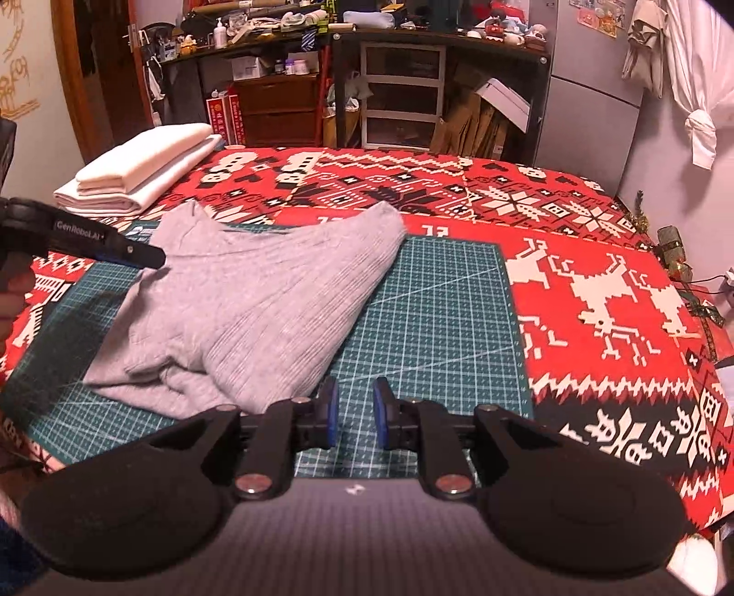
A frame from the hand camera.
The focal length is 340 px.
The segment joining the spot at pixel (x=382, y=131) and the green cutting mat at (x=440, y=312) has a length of 183.6 cm.
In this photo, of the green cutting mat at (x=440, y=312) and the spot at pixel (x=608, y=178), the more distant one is the spot at pixel (x=608, y=178).
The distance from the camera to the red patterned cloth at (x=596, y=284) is 28.4 cm.
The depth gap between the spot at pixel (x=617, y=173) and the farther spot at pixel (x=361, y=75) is 31.6 cm.
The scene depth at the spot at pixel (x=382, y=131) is 179.8 cm.
